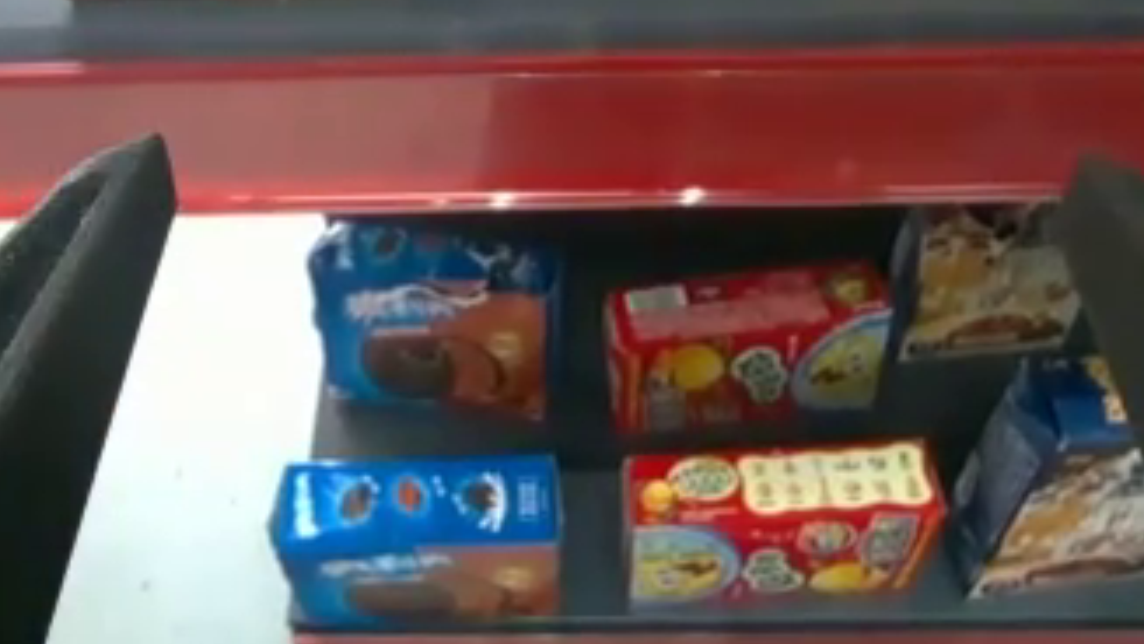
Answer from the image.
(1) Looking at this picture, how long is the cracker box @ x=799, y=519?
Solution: 145 millimeters
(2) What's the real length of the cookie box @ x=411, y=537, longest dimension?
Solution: 131 millimeters
